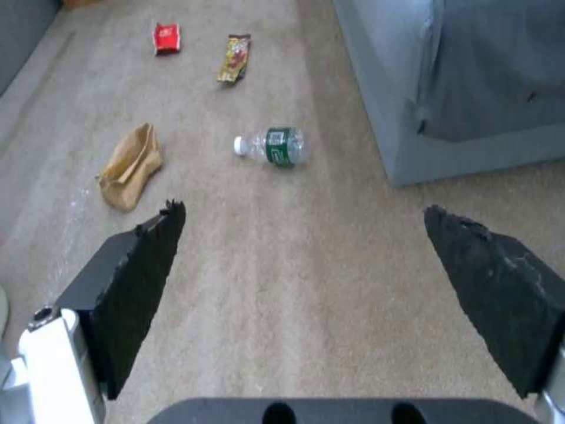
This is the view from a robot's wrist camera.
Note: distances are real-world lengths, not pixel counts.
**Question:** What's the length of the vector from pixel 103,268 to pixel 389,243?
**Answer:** Just about 0.513 metres.

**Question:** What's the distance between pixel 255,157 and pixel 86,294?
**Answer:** 0.617 metres

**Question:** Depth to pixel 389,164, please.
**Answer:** 0.564 metres from the camera.

